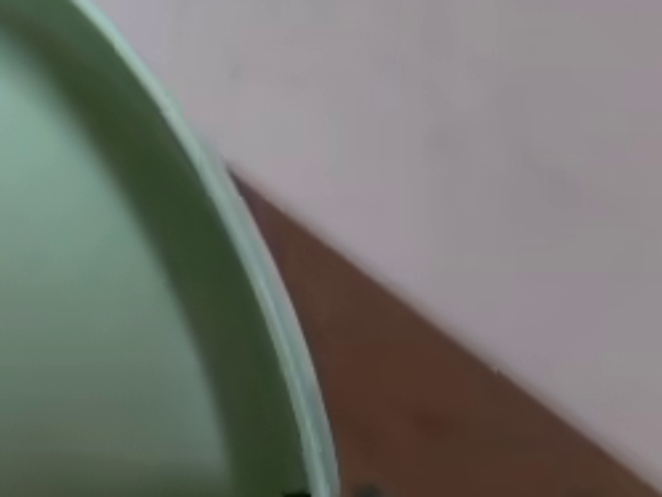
[request] what is distance between pixel (x=479, y=237) and pixel (x=248, y=57)
(in centimetres)
[reply] about 18.9 cm
[request] Give the 3D distance separating pixel (x=631, y=160) and pixel (x=583, y=213). (in centimetres)
[reply] about 4.5 cm
[request] Along the viewing direction, how far away is pixel (x=479, y=237) (centimetres)?
[reply] about 57.0 cm
[request] What's the distance from my viewpoint to pixel (x=458, y=19) (centimetres)?
[reply] about 49.7 cm
